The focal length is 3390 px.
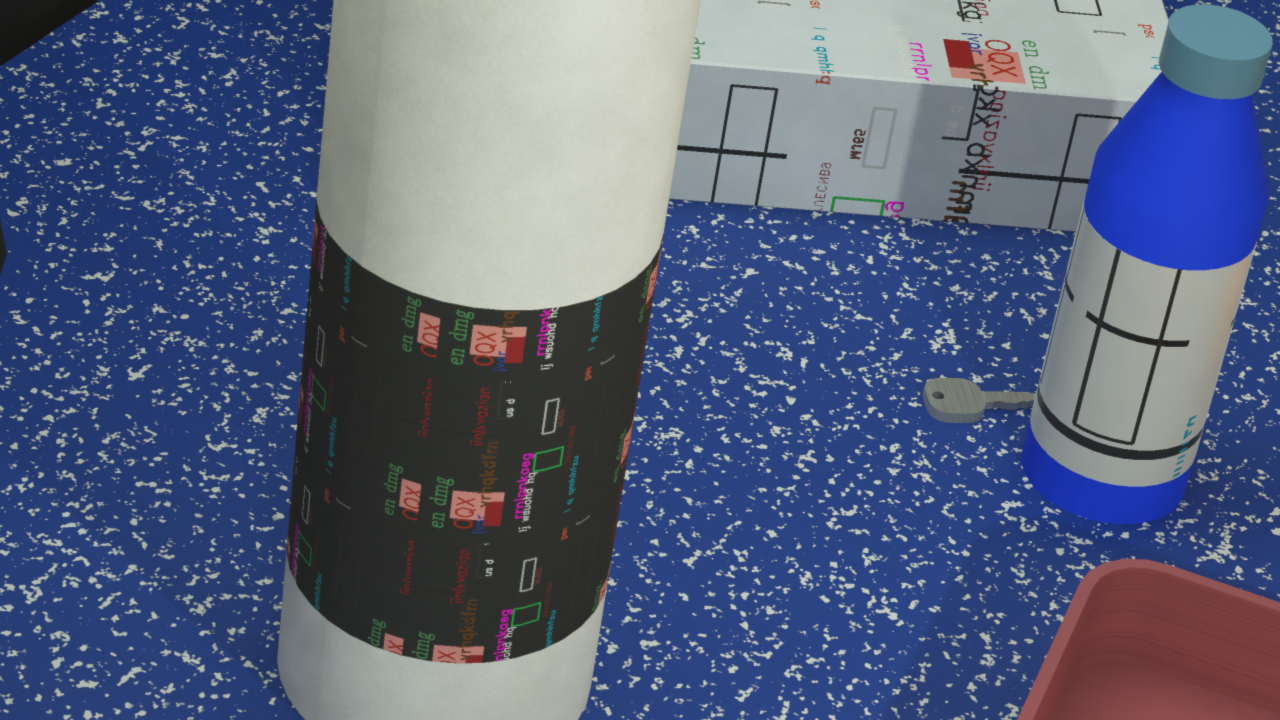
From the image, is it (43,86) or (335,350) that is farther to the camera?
(43,86)

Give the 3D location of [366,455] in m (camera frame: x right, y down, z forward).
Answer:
(-0.069, 0.024, 0.856)

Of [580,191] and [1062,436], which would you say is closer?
[580,191]

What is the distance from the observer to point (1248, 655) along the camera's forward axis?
0.964 m

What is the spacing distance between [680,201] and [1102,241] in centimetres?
20.2

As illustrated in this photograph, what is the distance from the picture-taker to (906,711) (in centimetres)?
95.6

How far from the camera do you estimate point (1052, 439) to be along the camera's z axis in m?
1.032

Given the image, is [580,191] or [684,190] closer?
[580,191]

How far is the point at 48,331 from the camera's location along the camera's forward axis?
3.432 feet

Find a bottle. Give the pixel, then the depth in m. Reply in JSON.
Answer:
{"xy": [1154, 278], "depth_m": 0.983}

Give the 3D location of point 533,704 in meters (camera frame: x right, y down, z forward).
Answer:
(-0.029, 0.092, 0.908)

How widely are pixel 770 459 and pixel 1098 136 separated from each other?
185 millimetres

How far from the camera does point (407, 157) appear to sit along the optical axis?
801 mm

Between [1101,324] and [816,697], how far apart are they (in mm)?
144

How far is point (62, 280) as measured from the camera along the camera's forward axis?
106.8 cm

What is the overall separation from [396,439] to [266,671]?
117mm

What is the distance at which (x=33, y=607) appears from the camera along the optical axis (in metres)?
0.944

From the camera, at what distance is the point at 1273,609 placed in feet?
3.125
